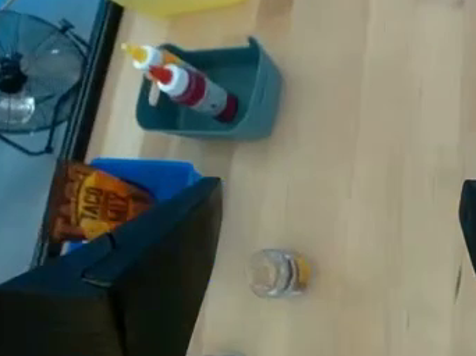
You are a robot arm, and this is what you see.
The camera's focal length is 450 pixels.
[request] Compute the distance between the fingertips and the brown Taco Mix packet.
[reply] The brown Taco Mix packet lies roughly 42 cm from the fingertips.
